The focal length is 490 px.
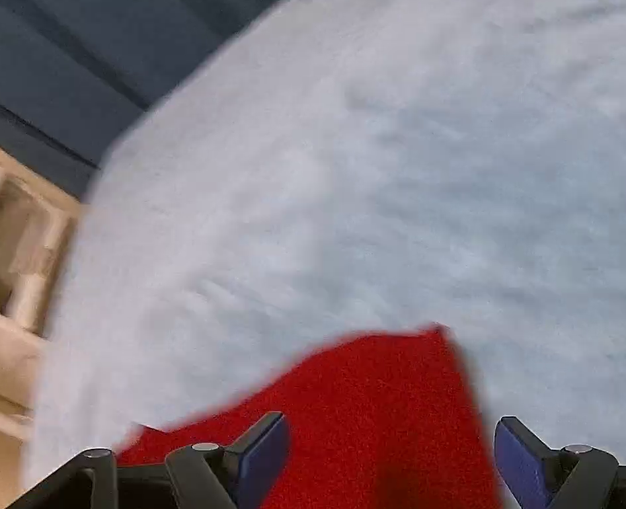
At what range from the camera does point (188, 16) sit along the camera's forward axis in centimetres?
107.8

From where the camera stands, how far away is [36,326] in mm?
1002

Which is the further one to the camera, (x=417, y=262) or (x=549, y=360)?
(x=417, y=262)

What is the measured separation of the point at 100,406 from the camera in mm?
539

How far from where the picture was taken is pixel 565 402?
0.22 metres

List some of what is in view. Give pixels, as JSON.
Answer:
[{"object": "red garment", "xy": [370, 432]}]

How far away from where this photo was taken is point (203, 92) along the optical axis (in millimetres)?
1000

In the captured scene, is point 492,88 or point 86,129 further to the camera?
point 86,129

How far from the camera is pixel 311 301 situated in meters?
0.39

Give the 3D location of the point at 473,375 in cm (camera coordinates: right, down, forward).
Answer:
(9.0, 6.8, 26.3)

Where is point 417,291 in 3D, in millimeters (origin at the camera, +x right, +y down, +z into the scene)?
(70, 25, 326)

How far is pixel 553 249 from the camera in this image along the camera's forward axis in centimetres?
27.3

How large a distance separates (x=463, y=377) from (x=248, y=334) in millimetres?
213

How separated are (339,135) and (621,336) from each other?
0.37 meters

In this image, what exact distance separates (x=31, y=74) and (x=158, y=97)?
357 millimetres

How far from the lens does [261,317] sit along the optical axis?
42.4 centimetres

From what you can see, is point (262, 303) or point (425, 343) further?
point (262, 303)

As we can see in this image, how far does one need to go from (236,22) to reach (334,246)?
92.7cm
